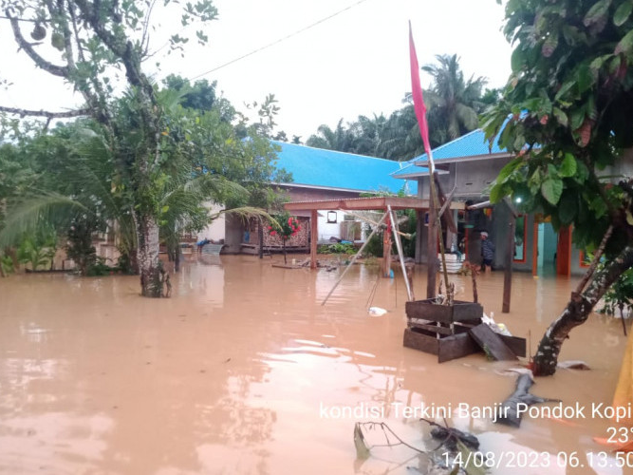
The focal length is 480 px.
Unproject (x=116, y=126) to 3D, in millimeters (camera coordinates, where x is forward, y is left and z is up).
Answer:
(8956, 3736, 2062)

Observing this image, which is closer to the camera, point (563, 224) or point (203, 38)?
point (563, 224)

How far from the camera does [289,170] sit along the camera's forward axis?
22710 millimetres

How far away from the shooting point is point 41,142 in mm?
11588

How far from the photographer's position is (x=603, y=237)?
14.8 ft

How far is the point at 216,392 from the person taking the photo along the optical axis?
4548 mm

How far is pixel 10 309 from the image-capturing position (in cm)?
846

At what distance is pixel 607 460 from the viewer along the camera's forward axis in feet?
11.1

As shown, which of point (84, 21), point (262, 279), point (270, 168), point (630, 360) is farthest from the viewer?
point (270, 168)

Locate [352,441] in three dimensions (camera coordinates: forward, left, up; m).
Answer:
(3.61, -0.27, -1.53)

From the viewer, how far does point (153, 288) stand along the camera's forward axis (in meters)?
9.64

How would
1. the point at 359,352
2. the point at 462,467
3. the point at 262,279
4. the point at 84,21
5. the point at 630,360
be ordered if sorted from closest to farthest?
the point at 462,467 → the point at 630,360 → the point at 359,352 → the point at 84,21 → the point at 262,279

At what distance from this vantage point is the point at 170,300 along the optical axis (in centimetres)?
948

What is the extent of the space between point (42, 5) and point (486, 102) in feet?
85.3

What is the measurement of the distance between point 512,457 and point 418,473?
764 mm

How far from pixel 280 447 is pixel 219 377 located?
5.37 feet

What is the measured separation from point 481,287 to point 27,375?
9972mm

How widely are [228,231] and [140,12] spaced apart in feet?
49.3

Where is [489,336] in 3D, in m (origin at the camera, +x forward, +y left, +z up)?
(5.77, -2.08, -1.20)

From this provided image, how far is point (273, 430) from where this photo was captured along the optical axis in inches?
149

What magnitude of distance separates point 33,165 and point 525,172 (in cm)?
1233

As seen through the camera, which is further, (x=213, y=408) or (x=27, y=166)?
(x=27, y=166)

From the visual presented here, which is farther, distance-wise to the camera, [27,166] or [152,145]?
[27,166]
